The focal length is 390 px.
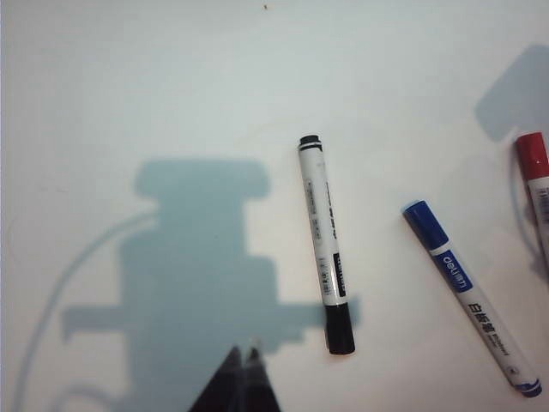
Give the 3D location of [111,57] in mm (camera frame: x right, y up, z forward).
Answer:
(-119, 104, 274)

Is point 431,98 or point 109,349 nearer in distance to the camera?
point 109,349

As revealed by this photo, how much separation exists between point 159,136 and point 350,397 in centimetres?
21.8

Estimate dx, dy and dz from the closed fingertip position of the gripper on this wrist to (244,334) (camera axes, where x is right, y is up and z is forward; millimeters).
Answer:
(-16, -47, 165)

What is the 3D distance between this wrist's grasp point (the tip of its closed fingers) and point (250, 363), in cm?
17.6

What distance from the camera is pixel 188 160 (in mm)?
269

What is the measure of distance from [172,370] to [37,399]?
8.8 cm

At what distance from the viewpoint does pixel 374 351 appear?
0.26 m

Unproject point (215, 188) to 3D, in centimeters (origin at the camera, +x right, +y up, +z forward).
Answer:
(-4.6, 1.3, 26.8)

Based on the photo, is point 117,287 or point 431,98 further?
point 431,98

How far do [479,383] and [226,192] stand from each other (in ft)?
0.70

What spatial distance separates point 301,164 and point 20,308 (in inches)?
8.21

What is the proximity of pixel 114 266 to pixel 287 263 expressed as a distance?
0.379 feet

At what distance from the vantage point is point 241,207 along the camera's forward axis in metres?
0.27

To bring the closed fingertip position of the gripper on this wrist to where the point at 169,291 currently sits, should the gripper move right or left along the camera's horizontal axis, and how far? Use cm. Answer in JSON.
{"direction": "left", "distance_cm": 6.6}

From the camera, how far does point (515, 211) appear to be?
275 mm

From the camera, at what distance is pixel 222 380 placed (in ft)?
0.28

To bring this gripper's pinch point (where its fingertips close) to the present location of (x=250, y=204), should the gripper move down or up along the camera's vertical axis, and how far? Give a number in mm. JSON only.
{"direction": "up", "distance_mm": 40}

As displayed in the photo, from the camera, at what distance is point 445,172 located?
276 mm

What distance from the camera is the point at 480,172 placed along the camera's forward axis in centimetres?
27.7

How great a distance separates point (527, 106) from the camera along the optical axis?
28.3 centimetres

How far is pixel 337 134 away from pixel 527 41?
16.0cm

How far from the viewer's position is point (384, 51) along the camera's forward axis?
283 mm

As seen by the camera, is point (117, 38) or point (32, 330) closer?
point (32, 330)

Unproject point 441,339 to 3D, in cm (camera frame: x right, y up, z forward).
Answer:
(10.8, -9.0, 26.5)
